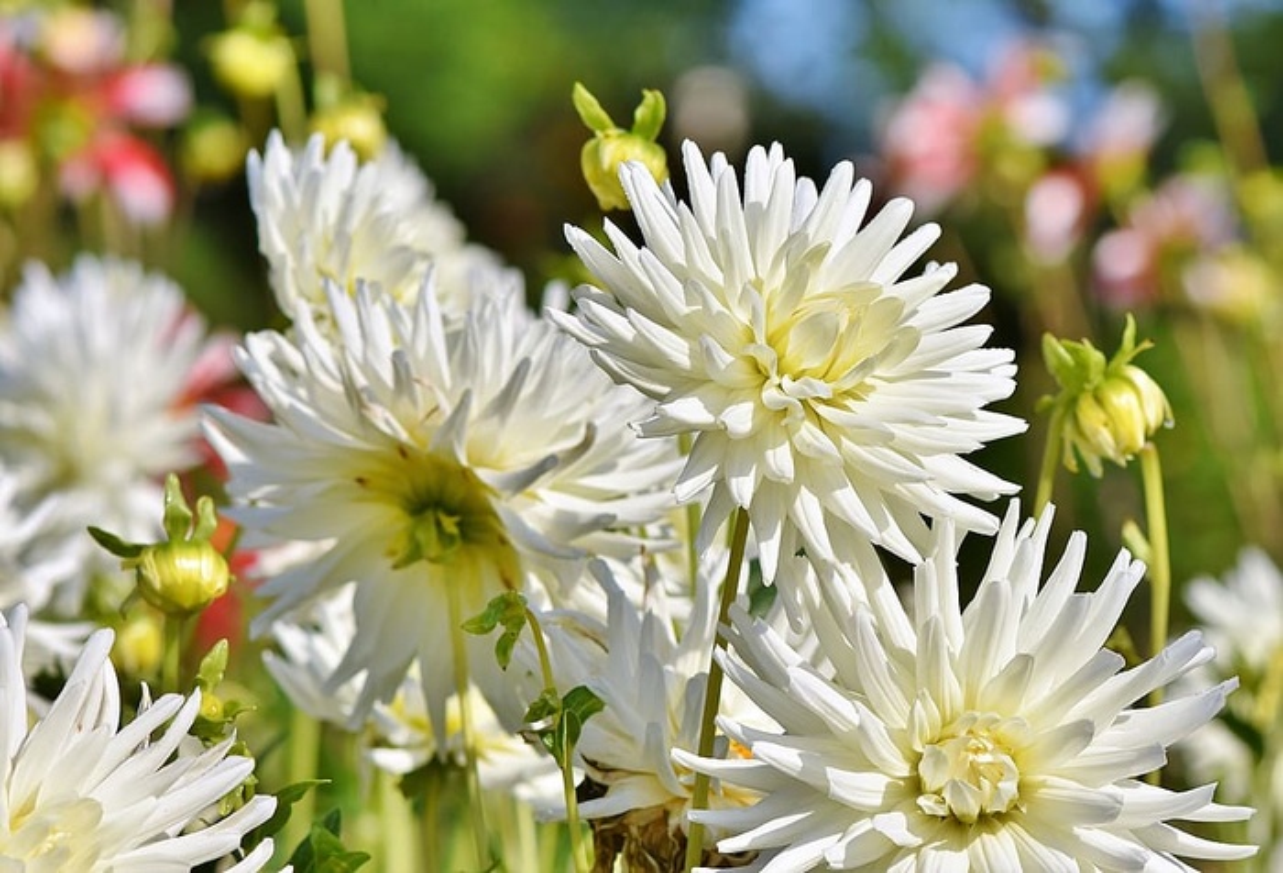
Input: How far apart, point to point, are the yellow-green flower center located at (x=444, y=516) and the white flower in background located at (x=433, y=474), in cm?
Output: 1.2 cm
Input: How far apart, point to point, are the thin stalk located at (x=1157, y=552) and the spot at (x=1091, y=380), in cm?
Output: 5.7 cm
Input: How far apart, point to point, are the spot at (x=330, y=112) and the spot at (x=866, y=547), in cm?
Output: 38.2 cm
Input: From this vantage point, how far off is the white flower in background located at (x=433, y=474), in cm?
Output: 73.1 cm
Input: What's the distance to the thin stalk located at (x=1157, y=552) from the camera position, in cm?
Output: 71.6 cm
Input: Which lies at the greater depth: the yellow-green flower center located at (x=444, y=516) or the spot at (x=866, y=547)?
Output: the yellow-green flower center located at (x=444, y=516)
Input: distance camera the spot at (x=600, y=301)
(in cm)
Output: 62.0 cm
